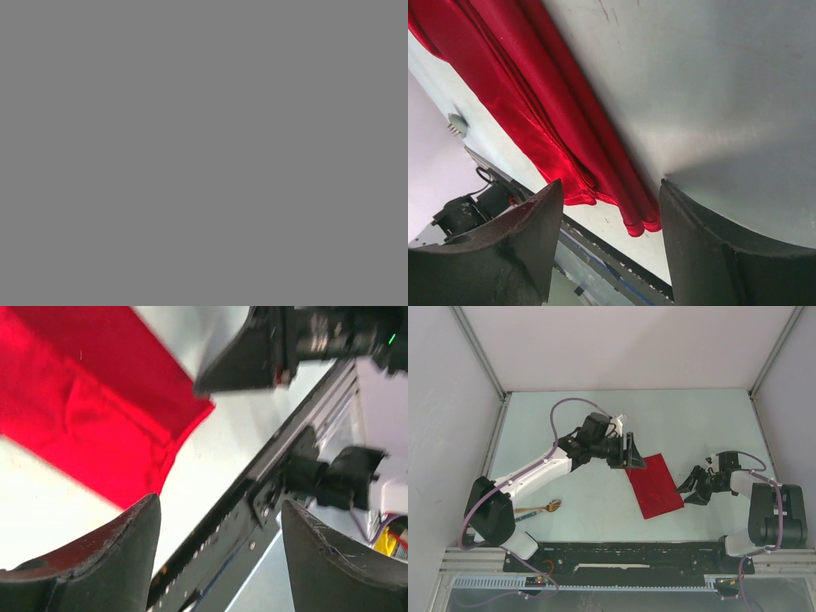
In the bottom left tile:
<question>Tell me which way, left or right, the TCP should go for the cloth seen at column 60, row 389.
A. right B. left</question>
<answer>B</answer>
